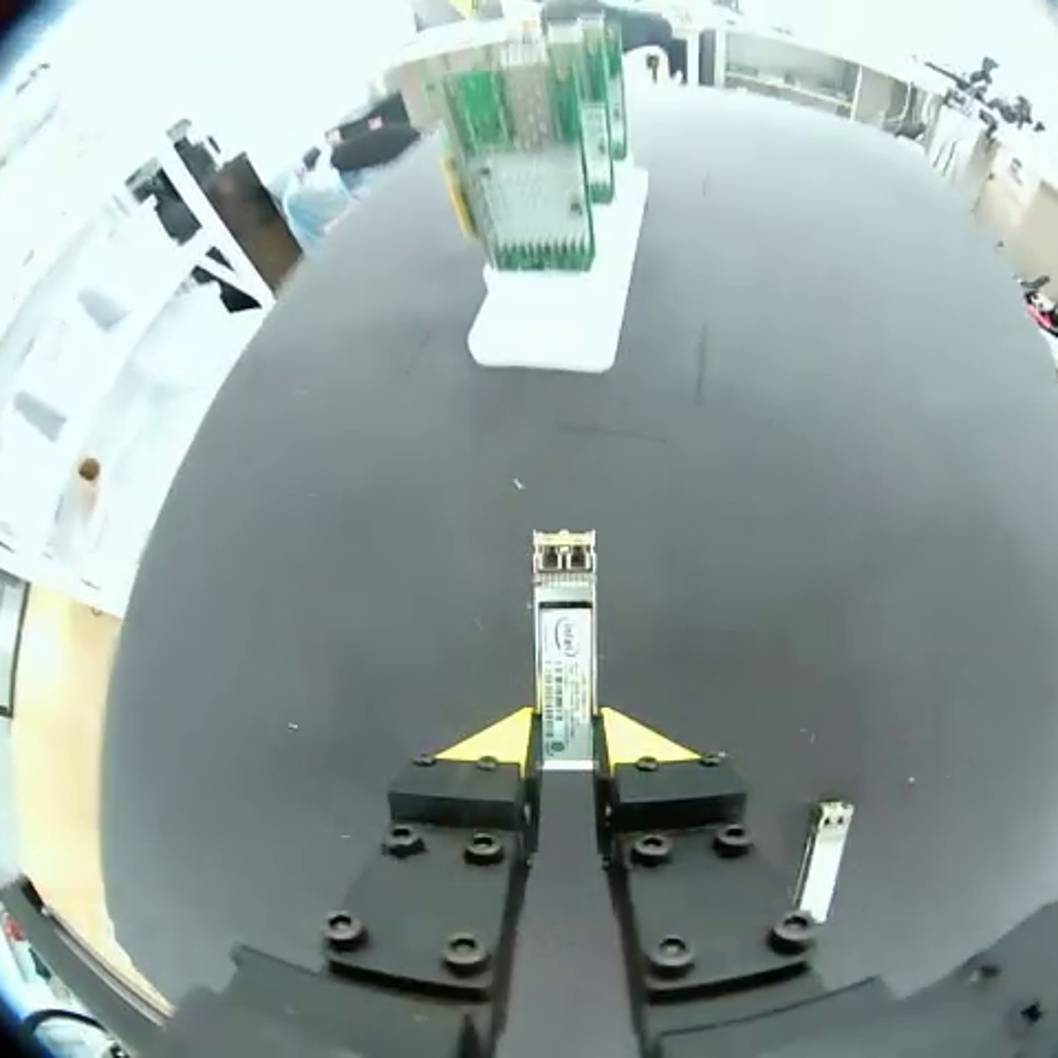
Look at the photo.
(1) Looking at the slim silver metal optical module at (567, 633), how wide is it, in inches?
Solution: I'd say 0.5in.
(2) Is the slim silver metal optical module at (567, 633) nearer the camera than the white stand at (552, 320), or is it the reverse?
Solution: The slim silver metal optical module is closer.
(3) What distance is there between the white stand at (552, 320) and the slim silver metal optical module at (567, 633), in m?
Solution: I get 0.198m.
